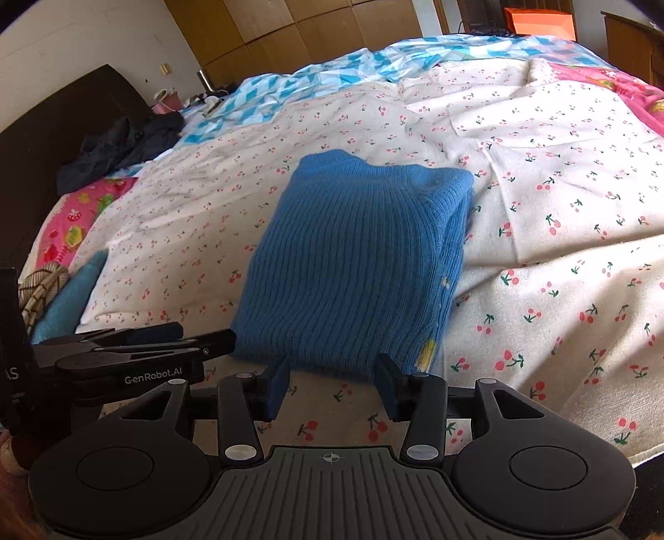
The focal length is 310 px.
what depth is the spot at pixel (441,153) at
A) 64.5 cm
B) 31.6 cm
B) 31.6 cm
Depth of the spot at pixel (314,431) from the viewer?
A) 8.4 cm
B) 18.1 cm
C) 3.9 cm
B) 18.1 cm
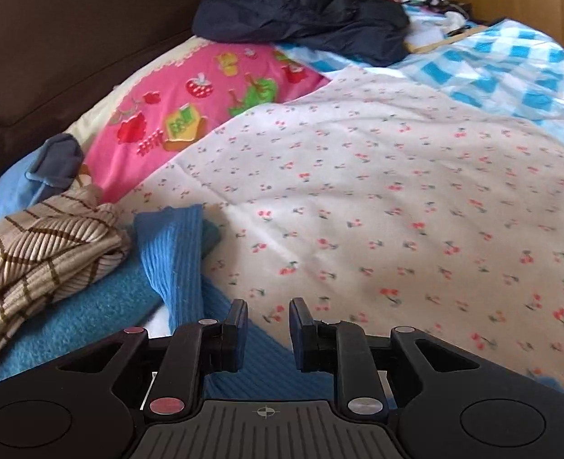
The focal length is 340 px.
what depth is the spot at pixel (355,126) at
A) 43.6 cm
B) 304.3 cm
C) 159.2 cm
D) 83.3 cm
A) 43.6 cm
Depth of the spot at pixel (217,343) from the viewer?
A) 5.5 cm
B) 3.3 cm
C) 9.1 cm
C) 9.1 cm
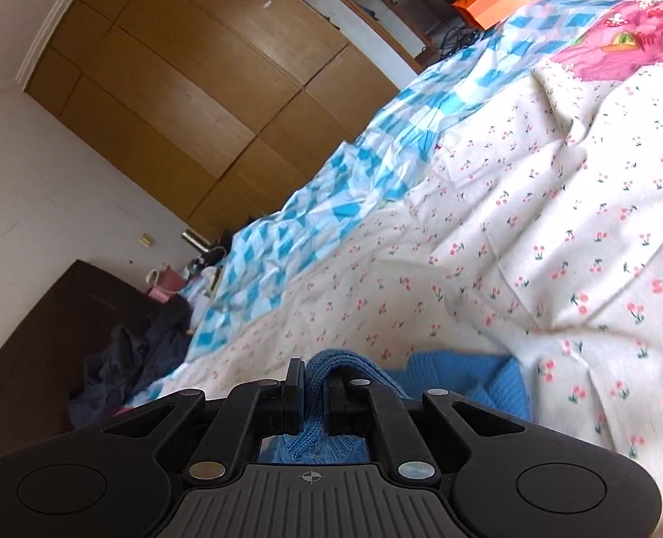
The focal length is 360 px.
what depth is the spot at pixel (177,237) at
A) 127.5 cm
B) 687.2 cm
C) 391.9 cm
D) 223.5 cm
D) 223.5 cm
Depth of the spot at pixel (203,259) from the viewer?
A) 46.6 cm
B) 174.0 cm
C) 90.0 cm
B) 174.0 cm
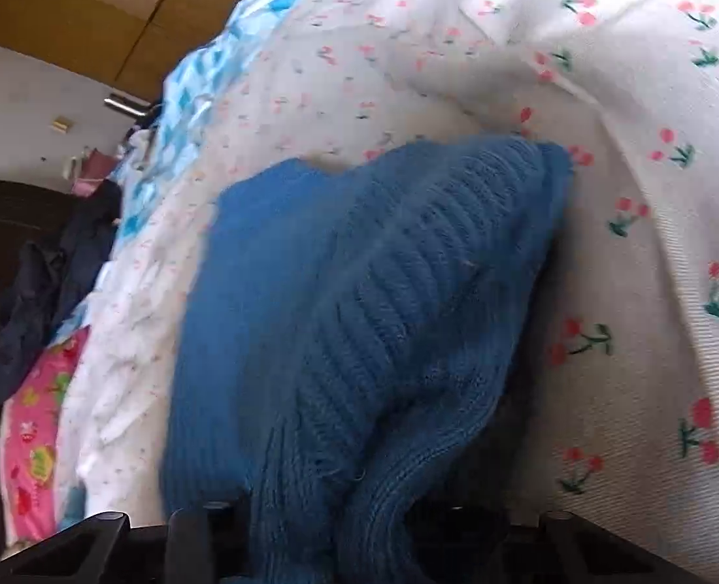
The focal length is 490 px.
what depth is the spot at pixel (536,158) at
A) 10.6 cm
B) 4.6 cm
C) 16.0 cm
D) 7.0 cm
A) 10.6 cm
Depth of the spot at pixel (436,336) from the viewer?
A) 5.6 cm
B) 9.6 cm
C) 1.9 cm
D) 3.3 cm
B) 9.6 cm
